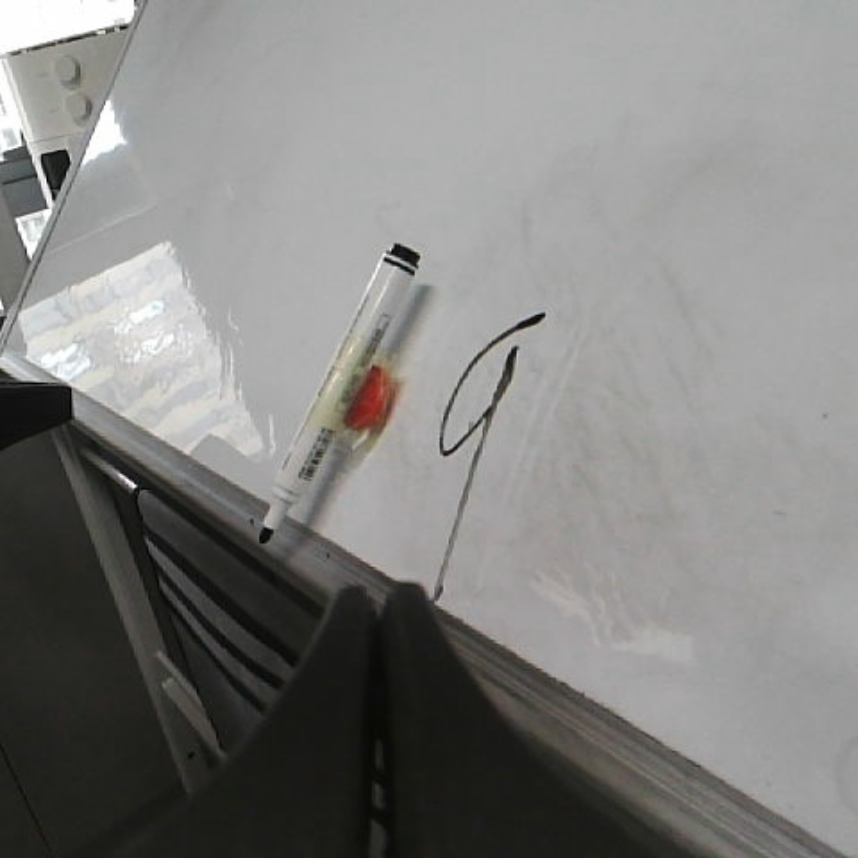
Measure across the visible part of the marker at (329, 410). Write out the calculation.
Real size ≈ 13.5 cm
Edge pixels: (267, 541), (407, 249)
Apparent size = √((407 - 267)² + (541 - 249)²) = 324 px
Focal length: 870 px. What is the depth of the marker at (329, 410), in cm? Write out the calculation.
Depth = focal length · real size / apparent size = 870 · 13.5 / 324 = 36.2 cm
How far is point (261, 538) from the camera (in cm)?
37.1
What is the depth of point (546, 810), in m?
0.07
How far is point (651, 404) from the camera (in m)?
0.27
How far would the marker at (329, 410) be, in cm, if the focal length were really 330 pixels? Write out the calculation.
Depth = focal length · real size / apparent size = 330 · 13.5 / 324 = 13.8 cm
